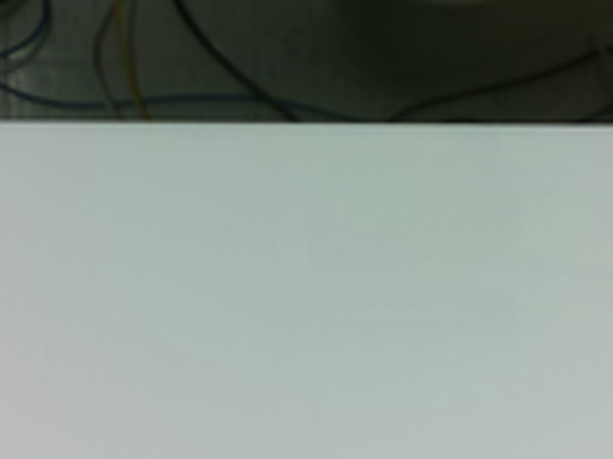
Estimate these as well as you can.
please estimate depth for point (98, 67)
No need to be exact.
Approximately 1.4 m.
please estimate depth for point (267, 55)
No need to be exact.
Approximately 1.4 m.
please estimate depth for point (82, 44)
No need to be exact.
Approximately 1.4 m.
